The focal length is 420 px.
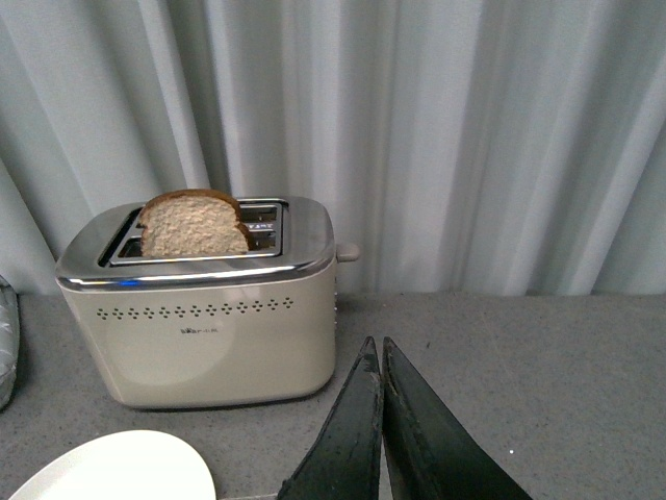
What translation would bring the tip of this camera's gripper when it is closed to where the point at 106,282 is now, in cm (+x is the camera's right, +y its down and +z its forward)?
(-19.6, 0.1, 24.1)

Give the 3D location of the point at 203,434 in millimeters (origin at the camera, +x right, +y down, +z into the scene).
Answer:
(-133, 184, 421)

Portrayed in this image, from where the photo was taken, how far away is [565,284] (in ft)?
2.078

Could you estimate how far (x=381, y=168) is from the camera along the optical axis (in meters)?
0.567

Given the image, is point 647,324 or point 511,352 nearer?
point 511,352

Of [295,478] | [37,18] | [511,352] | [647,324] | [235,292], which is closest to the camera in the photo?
[295,478]

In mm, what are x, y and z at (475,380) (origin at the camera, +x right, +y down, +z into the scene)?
(164, 146, 478)

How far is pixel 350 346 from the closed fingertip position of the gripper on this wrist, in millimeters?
441

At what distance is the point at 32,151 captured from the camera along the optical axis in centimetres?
54.0

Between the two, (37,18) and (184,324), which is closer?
(184,324)

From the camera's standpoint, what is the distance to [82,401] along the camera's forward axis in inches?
17.95

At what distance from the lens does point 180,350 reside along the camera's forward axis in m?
0.385

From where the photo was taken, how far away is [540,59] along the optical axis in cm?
46.8

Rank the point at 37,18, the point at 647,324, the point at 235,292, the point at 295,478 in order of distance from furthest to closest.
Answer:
the point at 647,324
the point at 37,18
the point at 235,292
the point at 295,478

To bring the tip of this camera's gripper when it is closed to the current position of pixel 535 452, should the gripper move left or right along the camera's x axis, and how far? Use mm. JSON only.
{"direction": "right", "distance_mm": 189}

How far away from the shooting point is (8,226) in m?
0.548

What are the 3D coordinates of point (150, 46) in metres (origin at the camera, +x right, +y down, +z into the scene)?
(-0.204, -0.231, 0.456)

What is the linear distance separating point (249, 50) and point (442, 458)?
488mm

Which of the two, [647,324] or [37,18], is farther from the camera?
[647,324]

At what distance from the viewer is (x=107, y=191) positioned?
526 millimetres

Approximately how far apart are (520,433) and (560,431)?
42 mm

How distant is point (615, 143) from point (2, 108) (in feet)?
2.526

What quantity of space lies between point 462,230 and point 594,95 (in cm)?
22.5

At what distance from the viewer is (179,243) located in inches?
15.26

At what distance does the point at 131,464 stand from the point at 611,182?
640 millimetres

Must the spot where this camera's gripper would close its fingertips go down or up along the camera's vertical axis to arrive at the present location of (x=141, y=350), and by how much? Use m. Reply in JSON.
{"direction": "down", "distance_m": 0.066}

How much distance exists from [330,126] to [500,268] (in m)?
0.329
